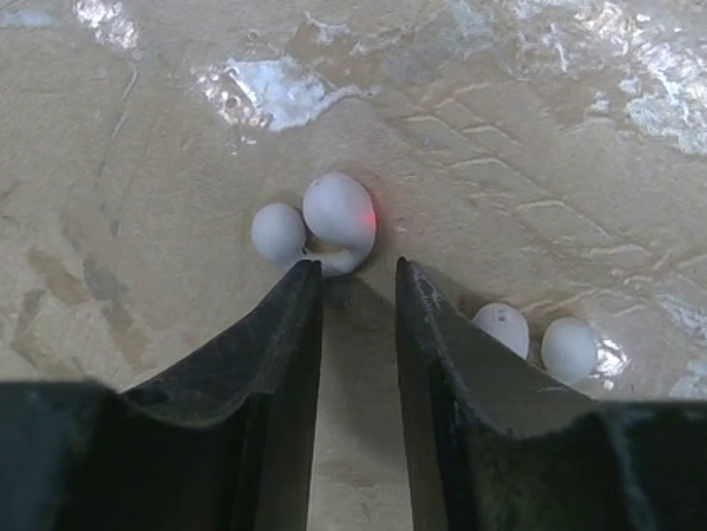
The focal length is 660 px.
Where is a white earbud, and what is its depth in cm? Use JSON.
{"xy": [337, 203], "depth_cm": 14.6}
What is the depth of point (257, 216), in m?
0.155
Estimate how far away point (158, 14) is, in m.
0.150
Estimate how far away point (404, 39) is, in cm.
14.1
